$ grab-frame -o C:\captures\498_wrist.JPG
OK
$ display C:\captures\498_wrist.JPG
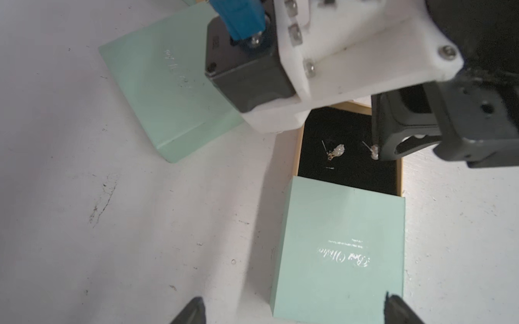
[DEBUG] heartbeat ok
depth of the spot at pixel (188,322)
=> 8.2 cm
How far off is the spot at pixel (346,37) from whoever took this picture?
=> 9.3 cm
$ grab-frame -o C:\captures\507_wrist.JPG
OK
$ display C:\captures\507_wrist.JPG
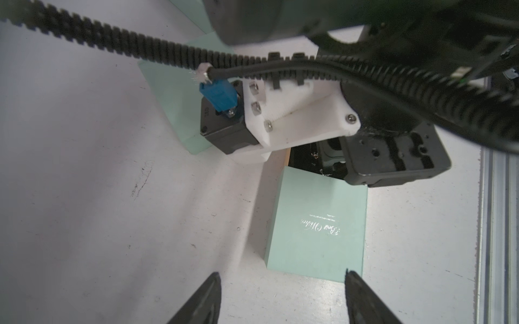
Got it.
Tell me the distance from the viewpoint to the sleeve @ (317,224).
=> 17.3 cm
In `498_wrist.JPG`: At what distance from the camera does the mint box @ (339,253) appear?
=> 18.4 cm
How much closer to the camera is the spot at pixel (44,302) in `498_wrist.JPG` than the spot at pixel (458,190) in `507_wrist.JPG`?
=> 5.3 cm
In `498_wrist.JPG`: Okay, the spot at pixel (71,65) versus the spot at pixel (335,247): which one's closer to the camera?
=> the spot at pixel (335,247)
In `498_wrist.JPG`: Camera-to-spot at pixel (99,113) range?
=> 21.8 cm
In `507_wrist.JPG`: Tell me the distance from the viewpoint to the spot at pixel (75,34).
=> 6.4 cm
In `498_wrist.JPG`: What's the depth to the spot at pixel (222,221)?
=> 21.0 cm
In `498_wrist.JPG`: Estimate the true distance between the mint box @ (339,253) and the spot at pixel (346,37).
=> 14.0 cm
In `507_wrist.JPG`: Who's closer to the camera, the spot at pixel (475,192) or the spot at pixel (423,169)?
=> the spot at pixel (423,169)
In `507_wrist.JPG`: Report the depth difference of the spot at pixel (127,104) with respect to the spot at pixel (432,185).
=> -4.0 cm
